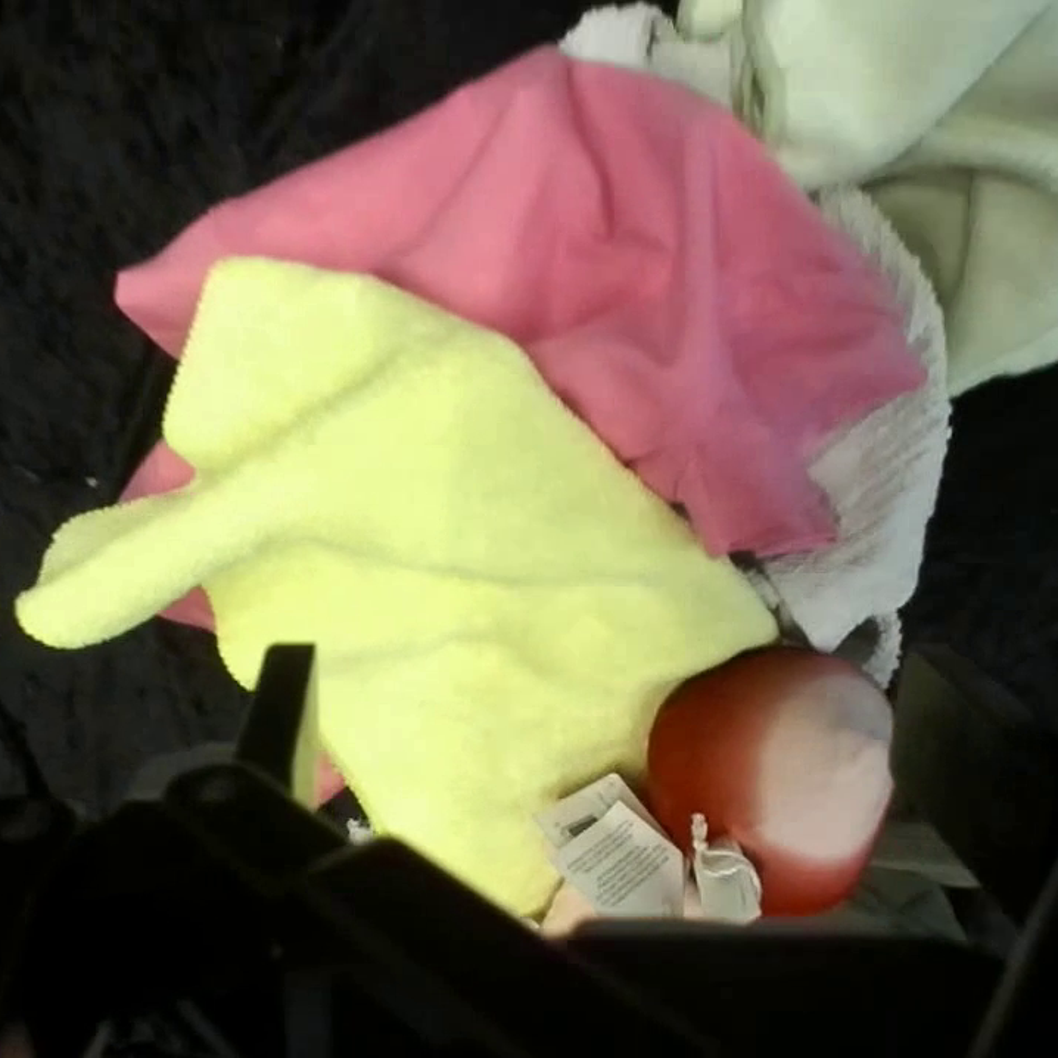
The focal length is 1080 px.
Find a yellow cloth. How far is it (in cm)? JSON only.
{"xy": [411, 525], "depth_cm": 28.1}
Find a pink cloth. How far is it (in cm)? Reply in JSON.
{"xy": [569, 205], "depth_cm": 28.1}
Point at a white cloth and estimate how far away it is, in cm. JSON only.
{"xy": [1021, 112], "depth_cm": 27.9}
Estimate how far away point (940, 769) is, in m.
0.15
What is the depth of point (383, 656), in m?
0.33
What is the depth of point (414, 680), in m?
0.34
